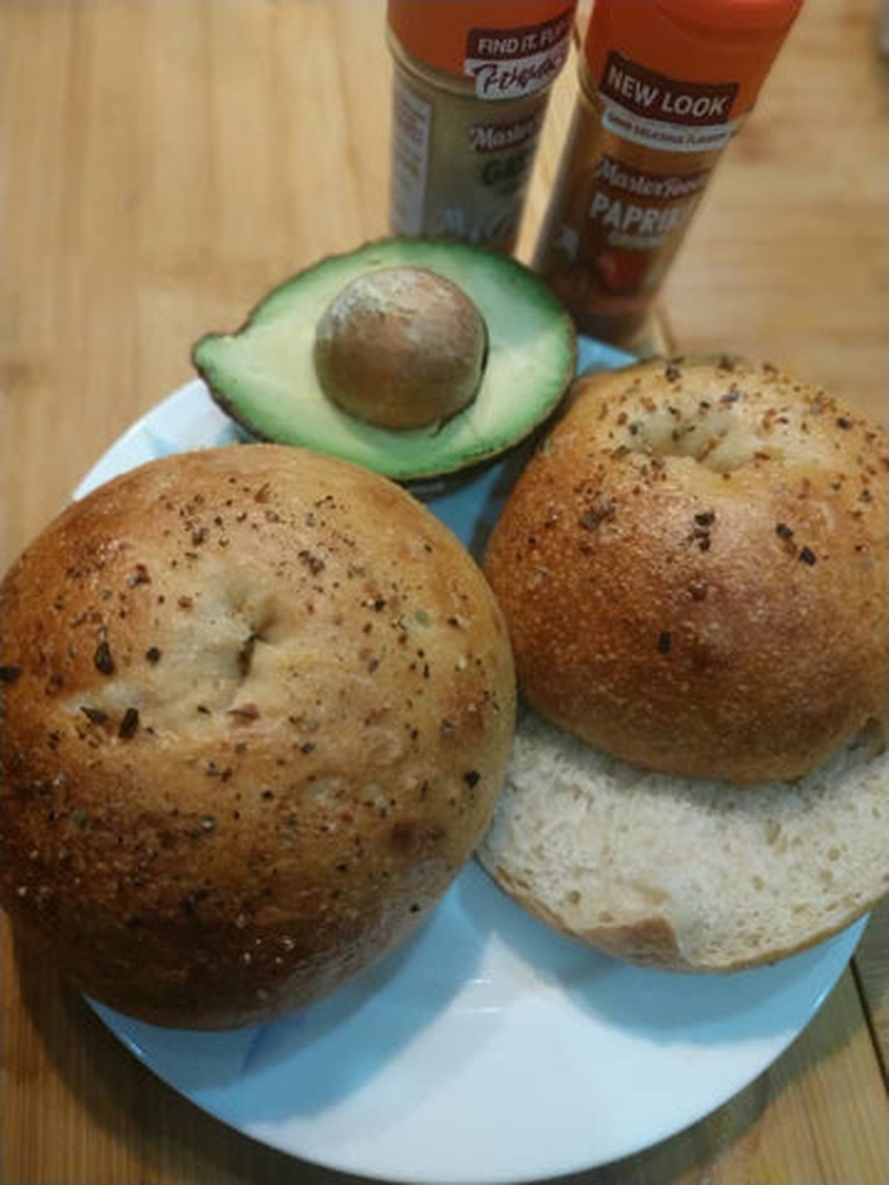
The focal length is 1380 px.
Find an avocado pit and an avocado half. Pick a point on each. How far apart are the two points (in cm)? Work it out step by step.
Avocado pit: at (401, 349), depth: about 34.4 cm
Avocado half: at (401, 455), depth: about 35.6 cm
Gap across the image: about 2.5 cm
Depth gap = 35.6 - 34.4 = 1.2 cm
Straight-line distance = sqrt(gap across the image^2 + depth gap^2) = sqrt(2.5^2 + 1.2^2) = 2.8 cm
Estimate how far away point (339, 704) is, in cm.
28.9
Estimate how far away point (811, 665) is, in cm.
32.2
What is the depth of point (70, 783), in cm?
28.6
